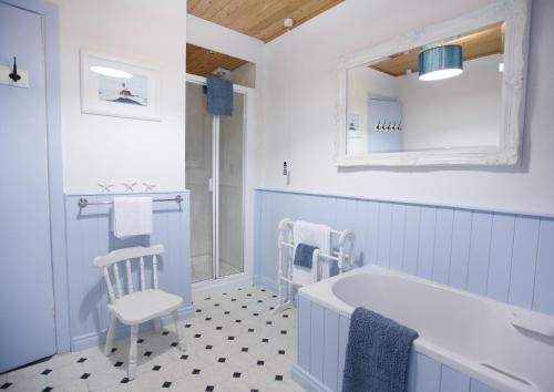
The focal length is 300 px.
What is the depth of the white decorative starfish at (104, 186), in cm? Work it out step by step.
Opposite edges: (97, 184), (113, 185)
True span ≈ 11.6 cm
Apparent span = √((113 − 97)² + (185 − 184)²) = 16 px
Distance from the camera = focal length × true span / apparent span = 300 × 11.6 / 16 = 217.5 cm
